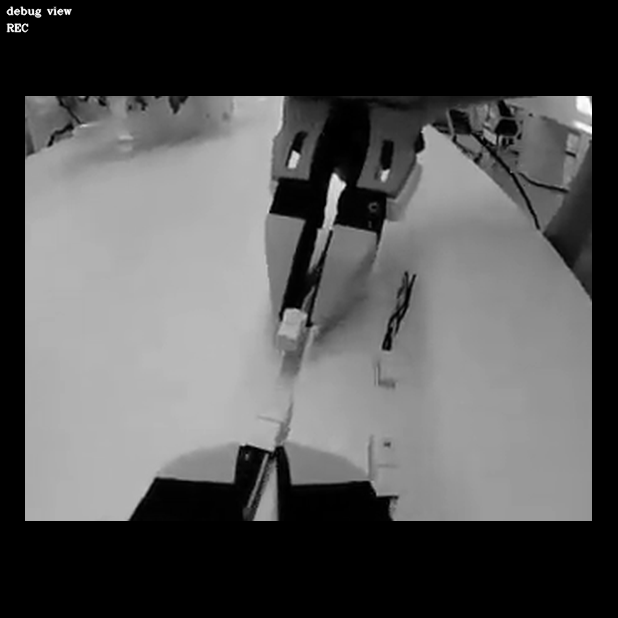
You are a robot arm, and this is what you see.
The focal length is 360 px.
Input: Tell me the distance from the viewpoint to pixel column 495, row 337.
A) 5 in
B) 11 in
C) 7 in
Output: C
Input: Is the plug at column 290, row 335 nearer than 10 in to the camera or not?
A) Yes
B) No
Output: A
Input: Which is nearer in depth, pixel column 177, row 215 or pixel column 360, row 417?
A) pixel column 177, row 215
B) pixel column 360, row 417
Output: B
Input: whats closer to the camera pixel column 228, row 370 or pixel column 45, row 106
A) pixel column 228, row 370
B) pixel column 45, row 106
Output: A
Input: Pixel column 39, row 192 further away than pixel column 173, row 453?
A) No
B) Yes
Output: B
